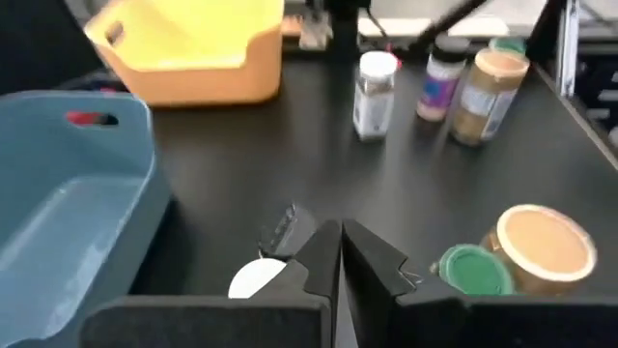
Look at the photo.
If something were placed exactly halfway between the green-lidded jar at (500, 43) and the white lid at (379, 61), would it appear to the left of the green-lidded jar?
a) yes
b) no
a)
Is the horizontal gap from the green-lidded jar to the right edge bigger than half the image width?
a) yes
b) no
b)
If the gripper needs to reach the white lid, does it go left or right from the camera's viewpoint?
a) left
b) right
b)
